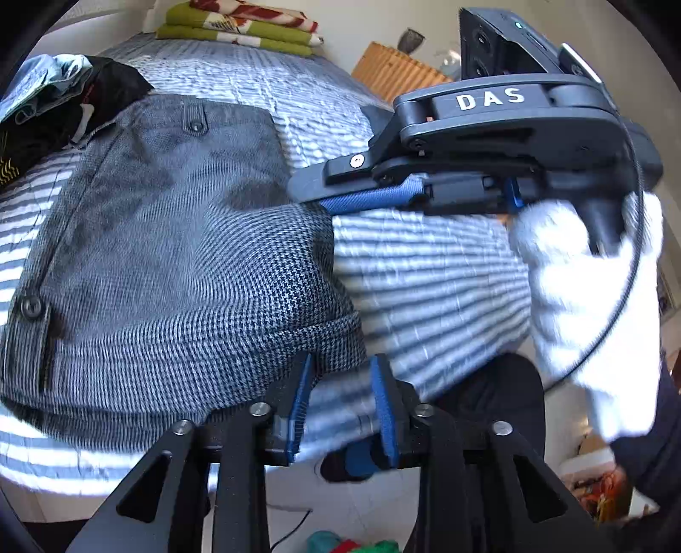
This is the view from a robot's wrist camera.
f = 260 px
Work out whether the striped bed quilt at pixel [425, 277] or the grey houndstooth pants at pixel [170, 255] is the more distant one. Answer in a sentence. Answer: Between the grey houndstooth pants at pixel [170, 255] and the striped bed quilt at pixel [425, 277], the one that lies farther from the camera is the striped bed quilt.
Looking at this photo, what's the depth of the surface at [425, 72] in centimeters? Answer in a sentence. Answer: The surface at [425, 72] lies at roughly 80.9cm from the camera.
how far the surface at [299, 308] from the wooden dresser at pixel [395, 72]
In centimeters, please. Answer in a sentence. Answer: As the crow flies, the surface at [299, 308] to the wooden dresser at pixel [395, 72] is 139.6cm.
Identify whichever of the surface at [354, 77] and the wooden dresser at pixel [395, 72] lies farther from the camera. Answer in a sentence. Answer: Between the surface at [354, 77] and the wooden dresser at pixel [395, 72], the one lying at greater depth is the surface at [354, 77].
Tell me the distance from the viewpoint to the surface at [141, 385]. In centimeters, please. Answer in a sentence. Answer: The surface at [141, 385] is at a depth of 9.0cm.
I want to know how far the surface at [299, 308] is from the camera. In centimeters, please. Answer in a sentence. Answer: The surface at [299, 308] appears at a camera distance of 11.8cm.
